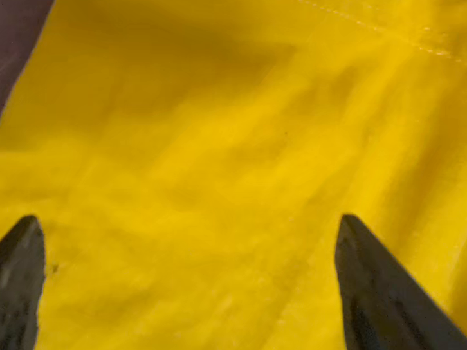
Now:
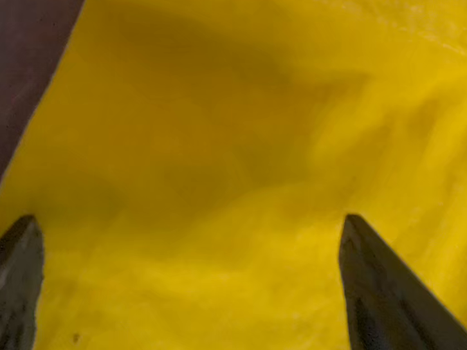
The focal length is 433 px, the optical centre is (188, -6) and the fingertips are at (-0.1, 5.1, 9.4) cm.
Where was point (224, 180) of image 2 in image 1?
[176, 136]
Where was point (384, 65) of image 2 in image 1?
[309, 38]
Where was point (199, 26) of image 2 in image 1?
[155, 7]
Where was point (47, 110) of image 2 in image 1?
[28, 79]
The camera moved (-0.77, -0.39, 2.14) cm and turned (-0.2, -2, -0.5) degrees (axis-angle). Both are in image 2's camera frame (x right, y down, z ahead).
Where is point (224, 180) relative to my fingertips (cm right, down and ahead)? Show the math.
Match in image 1: (176, 136)
Lens distortion: small
Corrected for the turn = (176, 136) rotated by (0.2, 2, 0.5) degrees = (190, 134)
Disparity in y = 134 - 180 = -46 px
Pixels from centre = 134 - (-6) = 140 px
Depth = (focal length * move down - pixels from centre * move ahead) / disparity = (433 * (-0.39) - 140 * 2.14) / (-46) = (-168.87 - 299.6) / (-46) = -468.47 / (-46) = 10.2 cm
Right of the camera: about 0.9 cm
Down from the camera: about 4.1 cm
Offset = (right, down, depth) - fingertips = (0.9, 4.1, 10.2) - (-0.1, 5.1, 9.4) = (1.0, -1.0, 0.8) cm
Would the fingertips close on that exact spot? maybe
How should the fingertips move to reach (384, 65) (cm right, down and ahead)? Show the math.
Match in image 1: (309, 38)
Lens distortion: small
Corrected for the turn = (309, 38) rotated by (0.2, 2, 0.5) degrees = (325, 38)
Disparity in x = 325 - 384 = -59 px
Pixels from centre = 325 - 188 = 137 px
Depth = (focal length * move right - pixels from centre * move ahead) / disparity = (433 * (-0.77) - 137 * 2.14) / (-59) = (-333.41 - 293.18) / (-59) = -626.59 / (-59) = 10.6 cm
Right of the camera = (x - centre x) * depth / focal length = (384 - 188) * 10.6 / 433 = 4.8 cm
Down from the camera = (y - centre y) * depth / focal length = (65 - (-6)) * 10.6 / 433 = 1.7 cm
Offset = (right, down, depth) - fingertips = (4.8, 1.7, 10.6) - (-0.1, 5.1, 9.4) = (4.9, -3.4, 1.2) cm
Would the fingertips close on that exact spot? no
